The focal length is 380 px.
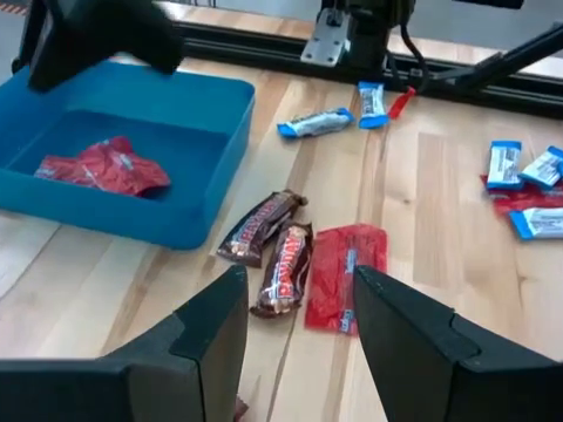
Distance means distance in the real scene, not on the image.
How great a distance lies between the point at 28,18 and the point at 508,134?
49.8cm

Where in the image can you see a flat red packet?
[346,276]

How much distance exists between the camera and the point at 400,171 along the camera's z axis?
41.4cm

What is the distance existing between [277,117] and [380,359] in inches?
16.16

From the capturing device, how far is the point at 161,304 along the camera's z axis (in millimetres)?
298

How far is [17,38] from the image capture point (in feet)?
7.755

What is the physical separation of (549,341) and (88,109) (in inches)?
20.55

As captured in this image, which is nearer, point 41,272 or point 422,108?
point 41,272

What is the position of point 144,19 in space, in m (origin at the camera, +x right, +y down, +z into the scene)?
(-0.068, -0.096, 0.186)

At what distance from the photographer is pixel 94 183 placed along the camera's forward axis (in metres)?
0.362

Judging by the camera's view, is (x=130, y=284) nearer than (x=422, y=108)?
Yes

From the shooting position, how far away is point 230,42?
570 millimetres

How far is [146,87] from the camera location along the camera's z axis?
1.390 feet

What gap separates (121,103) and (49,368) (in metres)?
0.465

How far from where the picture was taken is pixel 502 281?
0.328 meters

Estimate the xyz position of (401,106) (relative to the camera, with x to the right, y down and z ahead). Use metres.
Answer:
(0.152, -0.133, 0.486)

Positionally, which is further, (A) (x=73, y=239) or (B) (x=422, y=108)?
(B) (x=422, y=108)

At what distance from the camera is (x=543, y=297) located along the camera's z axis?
32.0 centimetres
